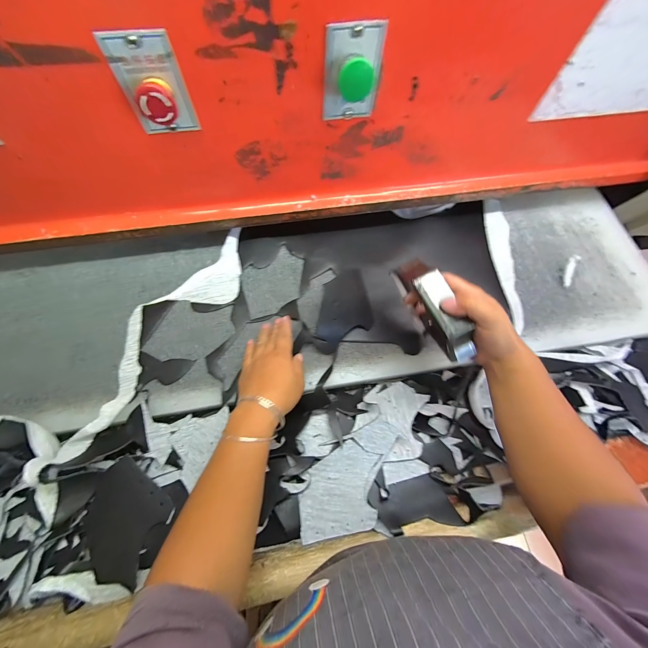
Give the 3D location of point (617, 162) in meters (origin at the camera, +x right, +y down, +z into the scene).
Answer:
(0.602, -0.331, 0.577)

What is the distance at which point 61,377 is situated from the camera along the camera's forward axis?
16.22 inches

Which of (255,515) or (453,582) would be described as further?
(255,515)

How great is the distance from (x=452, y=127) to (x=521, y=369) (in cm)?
34.3

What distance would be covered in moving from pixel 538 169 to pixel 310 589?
2.663ft

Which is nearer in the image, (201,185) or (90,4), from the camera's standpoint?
(90,4)

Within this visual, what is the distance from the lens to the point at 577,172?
60.0cm

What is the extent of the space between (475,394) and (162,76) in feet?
1.757

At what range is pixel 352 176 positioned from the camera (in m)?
0.440

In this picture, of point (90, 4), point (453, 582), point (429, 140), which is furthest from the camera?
point (429, 140)

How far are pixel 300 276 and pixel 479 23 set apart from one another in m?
0.367

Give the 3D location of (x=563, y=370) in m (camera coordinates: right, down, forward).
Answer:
(0.394, 0.077, 0.463)

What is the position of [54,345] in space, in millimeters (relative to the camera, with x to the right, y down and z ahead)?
(-411, 33, 429)

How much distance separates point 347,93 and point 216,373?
1.308 ft

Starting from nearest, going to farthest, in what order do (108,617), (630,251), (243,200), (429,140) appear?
(108,617)
(429,140)
(243,200)
(630,251)

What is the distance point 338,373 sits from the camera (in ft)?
1.412

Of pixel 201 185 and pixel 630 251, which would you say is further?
pixel 630 251

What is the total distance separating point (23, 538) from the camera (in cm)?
34.7

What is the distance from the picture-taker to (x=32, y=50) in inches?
9.98

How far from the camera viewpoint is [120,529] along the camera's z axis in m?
0.348

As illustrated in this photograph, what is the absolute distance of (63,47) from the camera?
0.253 m

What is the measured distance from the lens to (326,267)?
0.501 metres

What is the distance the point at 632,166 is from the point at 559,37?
0.442 m
